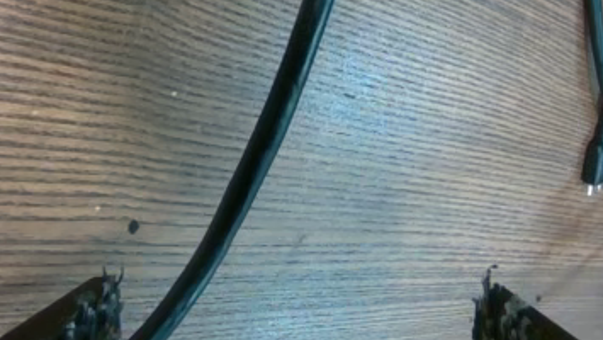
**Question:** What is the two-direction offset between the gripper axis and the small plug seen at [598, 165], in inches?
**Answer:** 5.5 inches to the right / 2.6 inches down

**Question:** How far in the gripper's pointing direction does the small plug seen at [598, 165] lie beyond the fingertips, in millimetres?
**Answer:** about 155 millimetres

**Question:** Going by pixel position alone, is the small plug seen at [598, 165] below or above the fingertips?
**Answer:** above

